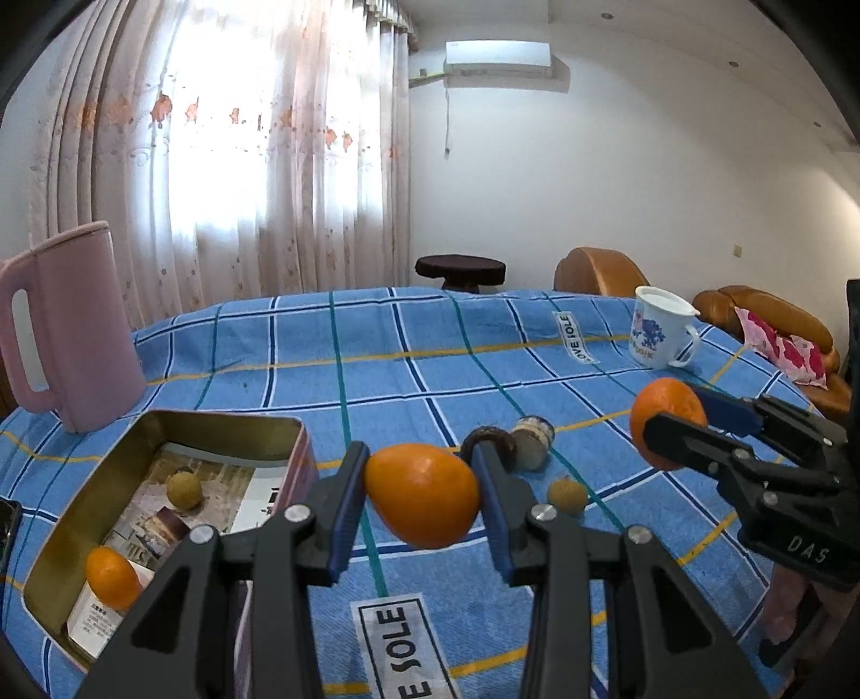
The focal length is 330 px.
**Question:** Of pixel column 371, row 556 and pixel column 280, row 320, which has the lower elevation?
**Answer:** The one that's lower is pixel column 371, row 556.

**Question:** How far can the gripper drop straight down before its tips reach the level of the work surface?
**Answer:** To bring its tips level with the work surface, the hand must descend 7.9 centimetres.

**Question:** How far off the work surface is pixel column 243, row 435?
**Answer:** Pixel column 243, row 435 is 2.8 centimetres above the work surface.

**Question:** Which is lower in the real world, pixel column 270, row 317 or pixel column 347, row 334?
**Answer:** The one that's lower is pixel column 347, row 334.

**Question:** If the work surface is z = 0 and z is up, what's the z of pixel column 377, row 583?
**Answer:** Pixel column 377, row 583 is 0.0 centimetres above the work surface.

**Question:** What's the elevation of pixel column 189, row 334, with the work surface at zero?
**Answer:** Relative to the work surface, the height of pixel column 189, row 334 is 3.7 centimetres.

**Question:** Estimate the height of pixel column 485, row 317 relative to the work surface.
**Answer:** Relative to the work surface, the height of pixel column 485, row 317 is 3.5 centimetres.

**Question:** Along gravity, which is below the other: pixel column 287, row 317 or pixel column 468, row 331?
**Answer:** Of pixel column 287, row 317 and pixel column 468, row 331, pixel column 468, row 331 is lower.

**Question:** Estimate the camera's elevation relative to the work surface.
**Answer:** The camera is 17.1 centimetres above the work surface.

